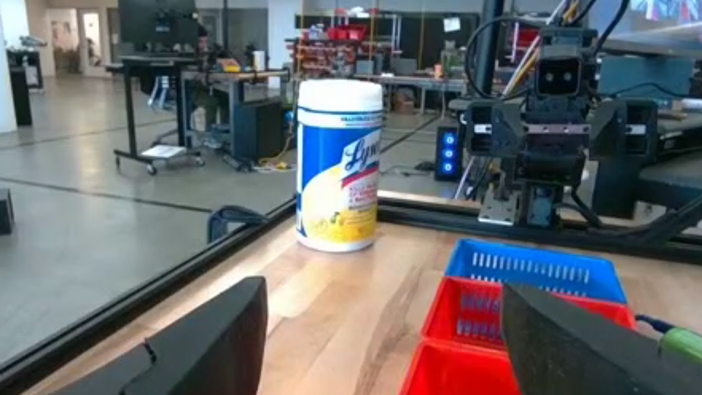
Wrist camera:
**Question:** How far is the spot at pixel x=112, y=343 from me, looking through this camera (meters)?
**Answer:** 0.428

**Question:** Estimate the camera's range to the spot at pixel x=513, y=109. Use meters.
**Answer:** 0.574

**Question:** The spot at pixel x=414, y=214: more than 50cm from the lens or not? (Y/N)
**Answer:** Y

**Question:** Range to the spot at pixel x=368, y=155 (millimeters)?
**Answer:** 613

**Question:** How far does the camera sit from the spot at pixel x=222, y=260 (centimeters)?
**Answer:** 58.8

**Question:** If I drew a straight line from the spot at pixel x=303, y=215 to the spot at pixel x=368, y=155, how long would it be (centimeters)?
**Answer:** 11.0

